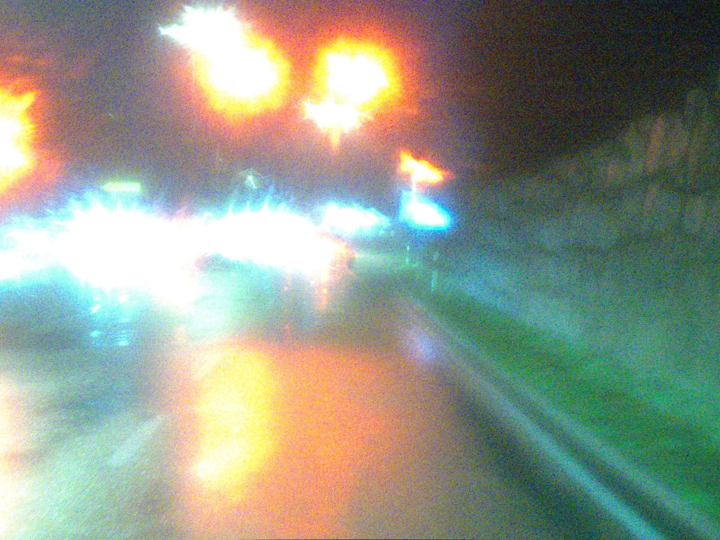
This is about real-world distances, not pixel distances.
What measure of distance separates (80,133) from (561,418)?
4428 centimetres

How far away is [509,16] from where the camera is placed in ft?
118

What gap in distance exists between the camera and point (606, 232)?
18.5 meters

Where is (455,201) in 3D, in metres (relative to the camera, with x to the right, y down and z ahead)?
(2.88, -2.04, 46.57)

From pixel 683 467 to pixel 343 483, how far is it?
2.11 meters

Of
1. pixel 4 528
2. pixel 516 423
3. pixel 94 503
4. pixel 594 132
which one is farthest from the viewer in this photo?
pixel 594 132

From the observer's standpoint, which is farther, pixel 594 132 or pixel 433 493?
pixel 594 132

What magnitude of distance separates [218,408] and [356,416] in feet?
4.24

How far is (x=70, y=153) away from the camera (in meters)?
55.4

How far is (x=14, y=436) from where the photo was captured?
11.4 meters

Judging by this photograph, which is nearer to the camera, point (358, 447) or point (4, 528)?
point (4, 528)

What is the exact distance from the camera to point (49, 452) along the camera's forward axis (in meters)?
10.6

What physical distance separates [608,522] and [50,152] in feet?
159

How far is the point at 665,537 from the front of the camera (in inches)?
314

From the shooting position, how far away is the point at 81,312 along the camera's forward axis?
55.4 m

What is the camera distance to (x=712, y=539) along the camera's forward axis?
7814 mm

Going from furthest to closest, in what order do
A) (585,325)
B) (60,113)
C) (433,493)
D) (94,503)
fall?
1. (60,113)
2. (585,325)
3. (433,493)
4. (94,503)

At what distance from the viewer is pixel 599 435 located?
11364mm

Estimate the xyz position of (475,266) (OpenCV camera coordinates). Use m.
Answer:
(3.48, -0.11, 46.49)

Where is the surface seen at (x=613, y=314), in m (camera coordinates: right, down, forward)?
(2.78, 0.49, 16.97)

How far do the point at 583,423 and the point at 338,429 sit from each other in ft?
6.38

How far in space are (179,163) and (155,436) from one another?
45.0 metres

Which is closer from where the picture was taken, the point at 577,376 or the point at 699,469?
the point at 699,469
